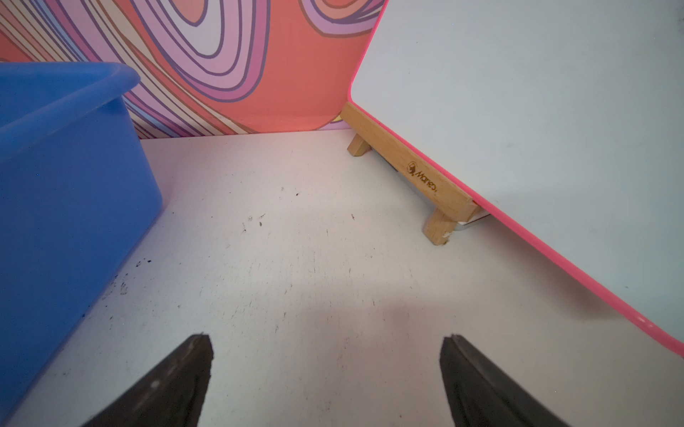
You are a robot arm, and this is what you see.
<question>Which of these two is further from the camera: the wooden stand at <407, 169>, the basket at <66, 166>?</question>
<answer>wooden stand</answer>
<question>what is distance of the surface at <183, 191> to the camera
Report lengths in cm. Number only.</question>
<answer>28.8</answer>
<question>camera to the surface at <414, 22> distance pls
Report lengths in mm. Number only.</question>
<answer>244</answer>
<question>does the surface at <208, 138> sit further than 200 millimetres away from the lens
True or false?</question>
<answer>True</answer>
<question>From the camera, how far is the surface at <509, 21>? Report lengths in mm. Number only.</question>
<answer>178</answer>
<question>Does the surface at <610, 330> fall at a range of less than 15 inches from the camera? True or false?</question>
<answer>True</answer>
